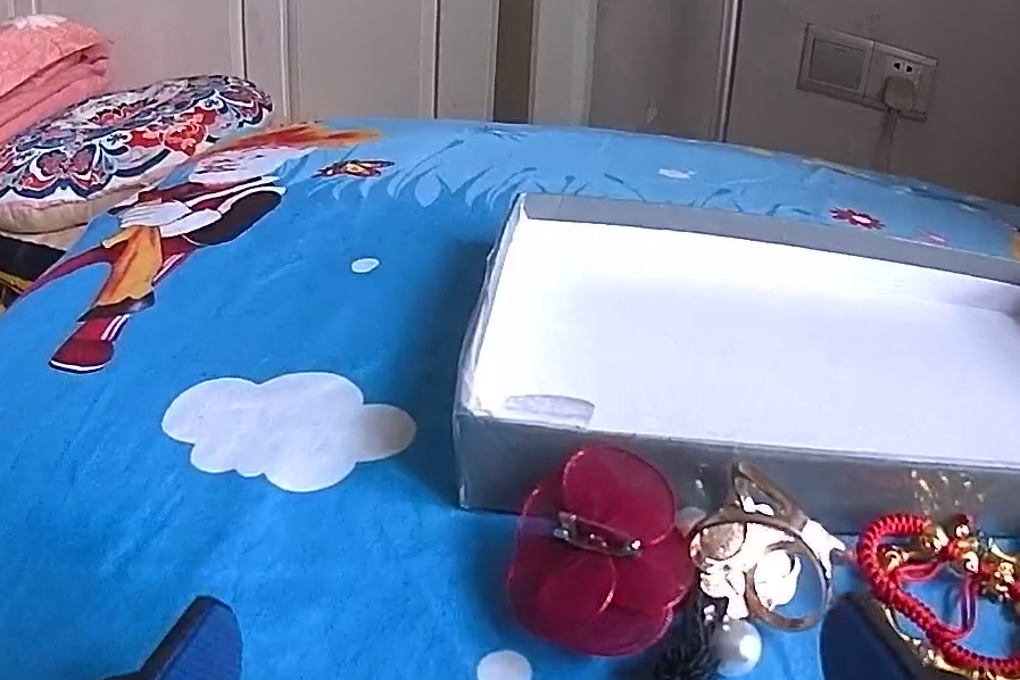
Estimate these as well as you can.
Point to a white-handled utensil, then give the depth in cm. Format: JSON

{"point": null, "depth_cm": null}

